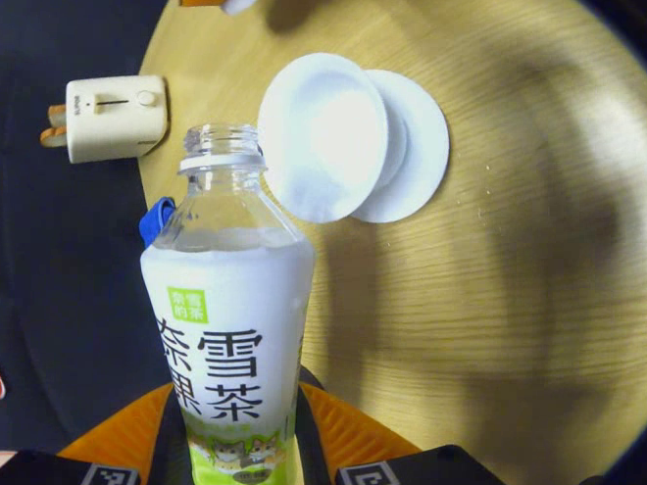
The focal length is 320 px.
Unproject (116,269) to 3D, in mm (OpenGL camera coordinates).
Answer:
(-402, -60, -514)

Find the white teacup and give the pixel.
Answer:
(323, 135)

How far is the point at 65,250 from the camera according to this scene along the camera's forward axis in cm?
43.3

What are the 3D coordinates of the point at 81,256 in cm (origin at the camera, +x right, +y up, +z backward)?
(-44.7, -2.6, -45.9)

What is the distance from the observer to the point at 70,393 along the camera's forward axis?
15.17 inches

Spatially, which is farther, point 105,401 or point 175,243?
point 105,401

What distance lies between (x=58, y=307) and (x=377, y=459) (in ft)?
2.05

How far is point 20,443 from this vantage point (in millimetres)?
264

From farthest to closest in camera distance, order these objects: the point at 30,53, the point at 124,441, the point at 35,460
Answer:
1. the point at 30,53
2. the point at 124,441
3. the point at 35,460

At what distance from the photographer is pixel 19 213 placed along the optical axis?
1.171 ft

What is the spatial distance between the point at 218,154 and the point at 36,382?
25.26 inches

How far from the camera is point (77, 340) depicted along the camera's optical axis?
1.437ft

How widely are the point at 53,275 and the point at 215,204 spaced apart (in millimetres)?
569

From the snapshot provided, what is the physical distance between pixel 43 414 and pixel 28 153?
23.26 inches

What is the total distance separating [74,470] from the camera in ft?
0.14

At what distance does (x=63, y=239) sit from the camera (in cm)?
42.9

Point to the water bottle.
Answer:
[226,329]

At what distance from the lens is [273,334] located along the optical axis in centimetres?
9.1

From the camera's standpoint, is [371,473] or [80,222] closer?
[371,473]
